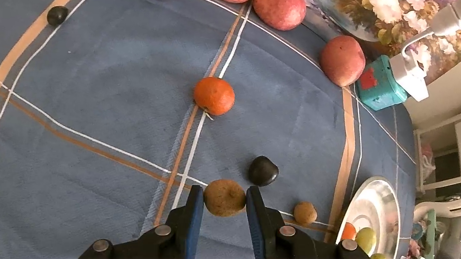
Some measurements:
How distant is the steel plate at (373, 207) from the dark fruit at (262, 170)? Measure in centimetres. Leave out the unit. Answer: 26
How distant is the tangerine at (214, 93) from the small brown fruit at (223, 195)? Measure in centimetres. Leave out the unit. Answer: 9
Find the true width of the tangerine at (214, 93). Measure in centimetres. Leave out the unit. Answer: 4
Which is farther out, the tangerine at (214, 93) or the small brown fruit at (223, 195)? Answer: tangerine
